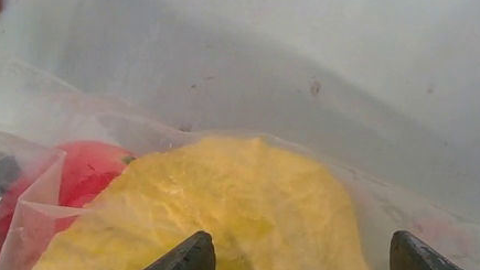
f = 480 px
(1) Will moving the gripper forward by 90 millimetres undershoot the red fruit at (x=97, y=165) at the fingertips? Answer yes or no.
Solution: no
(2) Is it left or right that the red fruit at (x=97, y=165) needs to move in order to be horizontally centred in the image?
Solution: right
